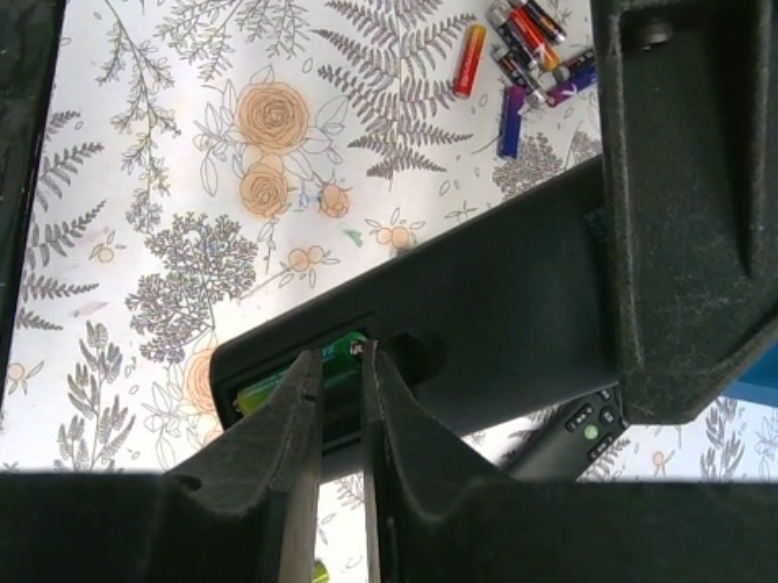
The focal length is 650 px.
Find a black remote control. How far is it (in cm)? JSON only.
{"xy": [560, 452], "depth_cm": 38.9}
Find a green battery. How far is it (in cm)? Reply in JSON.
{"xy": [341, 356], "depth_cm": 15.6}
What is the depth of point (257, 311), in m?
0.35
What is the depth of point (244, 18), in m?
0.35
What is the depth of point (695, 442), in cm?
43.1
